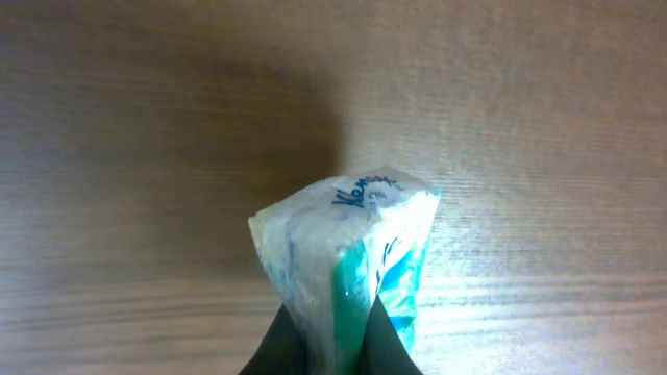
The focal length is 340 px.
Calculate the end-effector-frame translation, excluding approach, that aligns the gripper with the pale green packet at pixel (x=341, y=235).
(A) right 2 mm and up 34 mm
(B) right 2 mm and down 34 mm
(A) right 2 mm and up 34 mm
Estimate the camera's range to the pale green packet at pixel (x=341, y=235).
(A) 186 mm
(B) 41 mm
(C) 67 mm
(D) 112 mm
(C) 67 mm
